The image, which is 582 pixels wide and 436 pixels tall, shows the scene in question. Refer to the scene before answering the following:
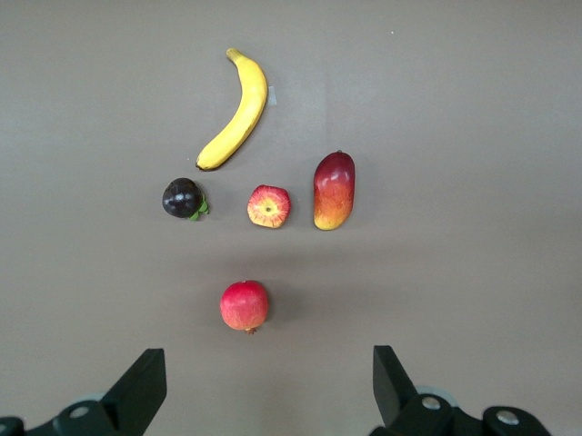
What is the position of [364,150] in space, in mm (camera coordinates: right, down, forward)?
(113, -115, 565)

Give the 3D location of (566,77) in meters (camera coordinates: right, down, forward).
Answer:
(0.423, -0.224, 0.541)

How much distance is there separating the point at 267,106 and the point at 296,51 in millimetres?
95

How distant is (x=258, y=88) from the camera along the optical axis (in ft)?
1.72

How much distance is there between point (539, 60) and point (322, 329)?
1.810 feet

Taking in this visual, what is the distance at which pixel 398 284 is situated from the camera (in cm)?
59.8

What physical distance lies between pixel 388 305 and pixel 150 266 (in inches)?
16.30

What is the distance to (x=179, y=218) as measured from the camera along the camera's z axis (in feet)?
1.93

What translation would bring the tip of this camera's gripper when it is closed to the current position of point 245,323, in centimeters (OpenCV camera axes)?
(-6.6, 9.7, 38.4)

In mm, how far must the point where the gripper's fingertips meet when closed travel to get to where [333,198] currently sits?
380

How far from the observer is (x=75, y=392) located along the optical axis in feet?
2.11

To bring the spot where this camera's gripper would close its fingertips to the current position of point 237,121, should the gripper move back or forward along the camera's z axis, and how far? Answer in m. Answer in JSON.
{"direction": "forward", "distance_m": 0.361}

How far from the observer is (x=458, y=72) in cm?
54.3

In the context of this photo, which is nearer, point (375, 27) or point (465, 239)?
point (375, 27)

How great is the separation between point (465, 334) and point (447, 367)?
2.64 inches

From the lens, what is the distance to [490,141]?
1.830 ft

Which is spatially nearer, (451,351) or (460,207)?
(460,207)

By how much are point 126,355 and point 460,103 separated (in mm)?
710

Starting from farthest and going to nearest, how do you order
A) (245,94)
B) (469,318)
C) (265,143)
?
(469,318), (265,143), (245,94)

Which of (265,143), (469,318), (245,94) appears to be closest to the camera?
(245,94)

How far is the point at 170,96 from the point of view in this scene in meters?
0.56

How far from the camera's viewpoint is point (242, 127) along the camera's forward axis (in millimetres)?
526

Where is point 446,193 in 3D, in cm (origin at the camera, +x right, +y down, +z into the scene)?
(24.8, -4.7, 57.2)

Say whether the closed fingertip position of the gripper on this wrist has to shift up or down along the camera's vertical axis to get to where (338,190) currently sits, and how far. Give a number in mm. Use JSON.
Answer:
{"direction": "up", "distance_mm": 109}

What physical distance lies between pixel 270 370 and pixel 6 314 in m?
0.48

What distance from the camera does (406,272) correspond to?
59.5 centimetres

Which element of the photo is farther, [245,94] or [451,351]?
[451,351]
